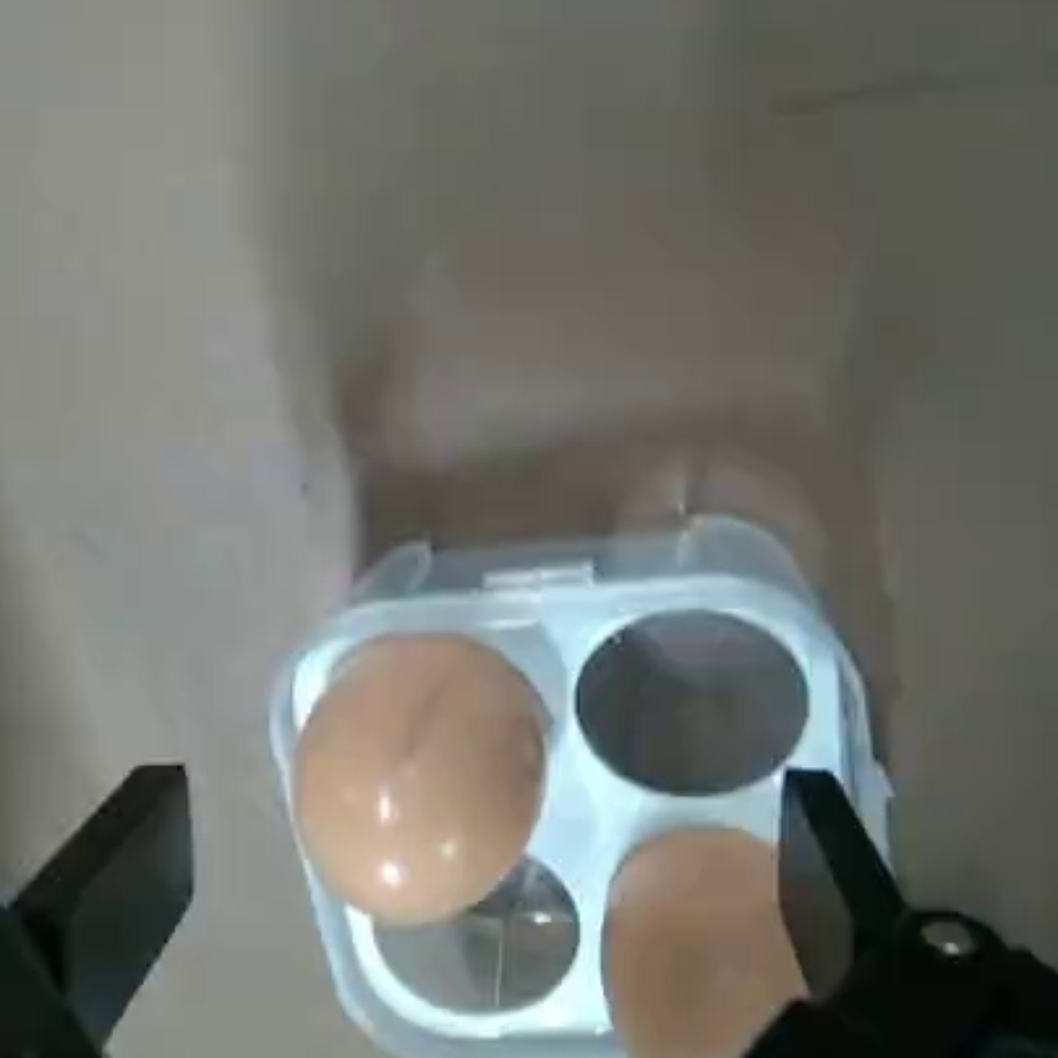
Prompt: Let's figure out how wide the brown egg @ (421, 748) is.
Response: 4.0 cm.

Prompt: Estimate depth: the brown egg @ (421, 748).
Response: 16.1 cm.

